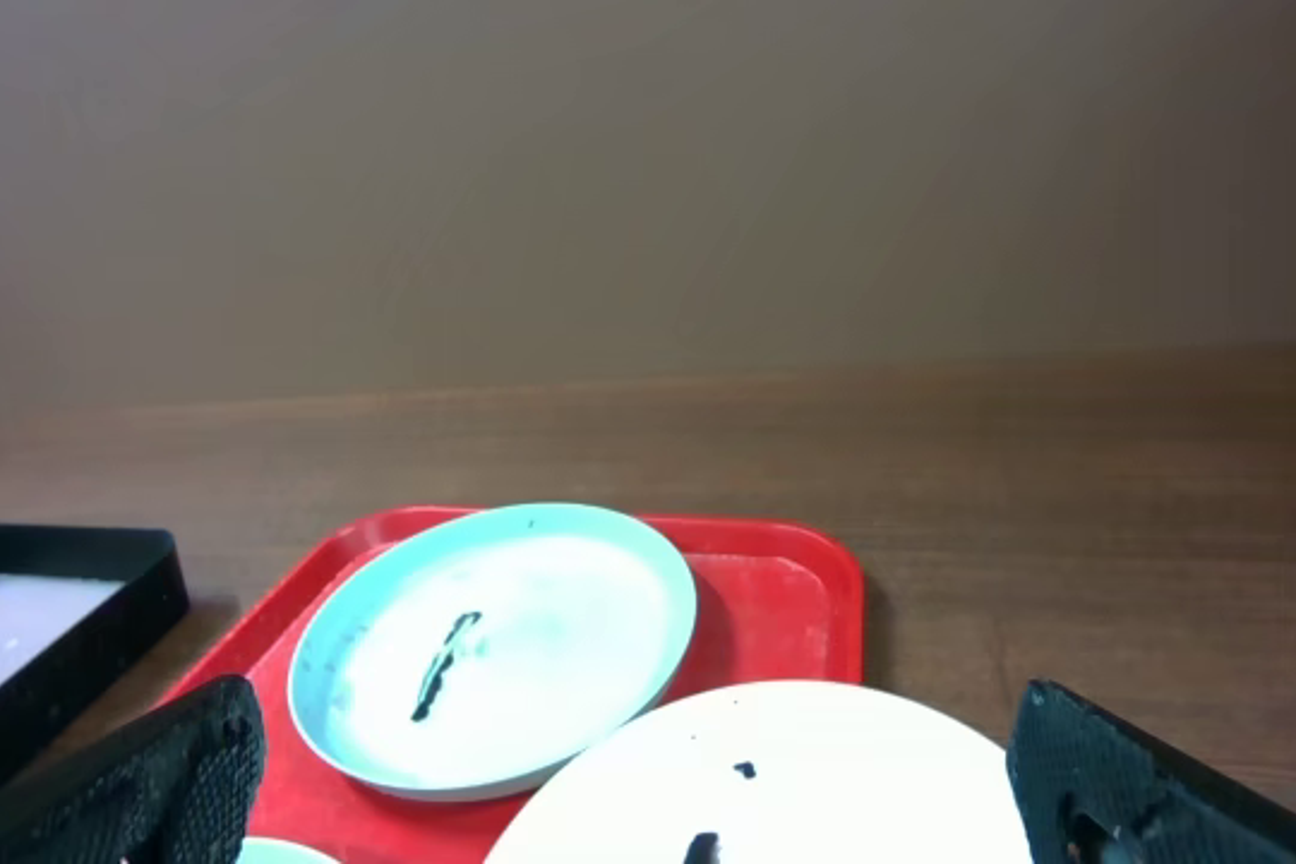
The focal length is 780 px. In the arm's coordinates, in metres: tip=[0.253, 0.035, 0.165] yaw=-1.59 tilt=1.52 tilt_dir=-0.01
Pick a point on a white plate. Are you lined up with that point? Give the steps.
White plate: pixel (810, 769)
Going straight down, the gripper lands: below the picture
Offset right in the picture ≈ 0.040 m
Offset up in the picture ≈ 0.120 m
Picture right, in the arm's axes = (cos(yaw), sin(yaw)) = (cos(-1.59), sin(-1.59)) = (-0.019, -1.000)
Picture up, in the arm's axes = (-sin(yaw), cos(yaw)) = (1.000, -0.019)
Move = offset right × picture right + offset up × picture up = 0.040 × (-0.019, -1.000) + 0.120 × (1.000, -0.019) = (0.119, -0.042) m
Target = tip + move = (0.253, 0.035) + (0.119, -0.042) = (0.372, -0.007) m
Distance to move = √(0.119² + (-0.042)²) = 0.126 m
Lined up (within 0.02 m)? 0.126 ≥ 0.02, so no
